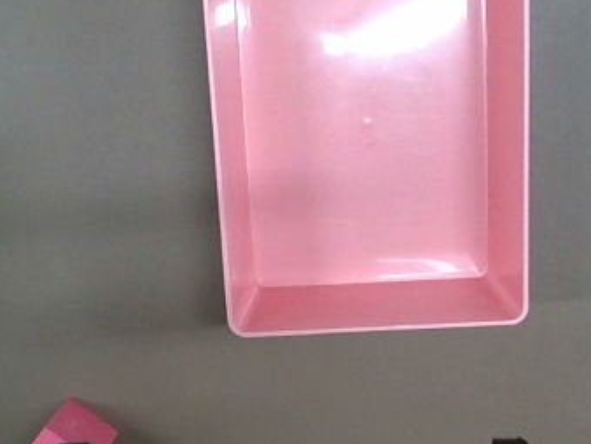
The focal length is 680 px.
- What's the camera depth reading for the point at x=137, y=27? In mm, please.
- Approximately 604 millimeters.
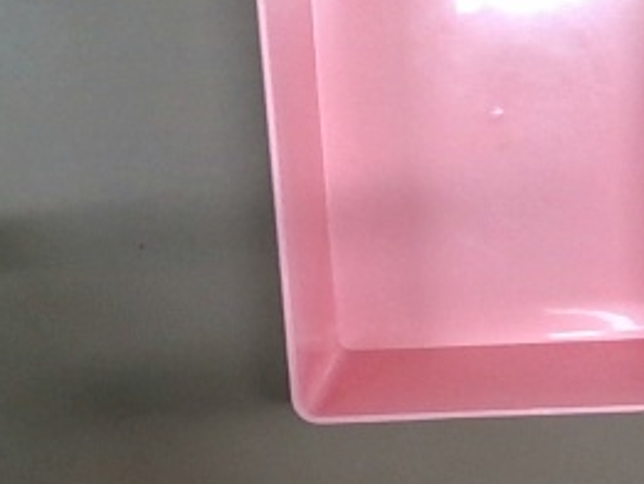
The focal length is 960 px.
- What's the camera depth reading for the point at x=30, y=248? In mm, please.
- Approximately 664 millimeters.
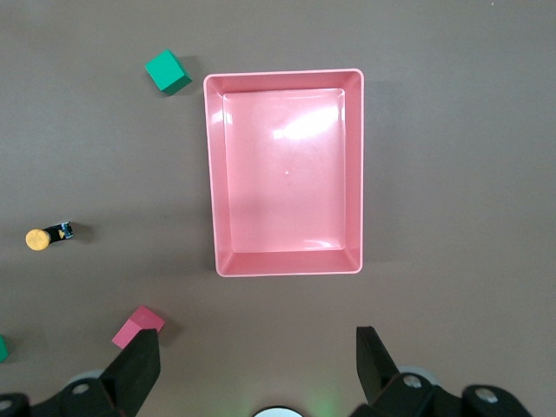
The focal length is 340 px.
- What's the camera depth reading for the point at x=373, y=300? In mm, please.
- Approximately 667 millimeters.
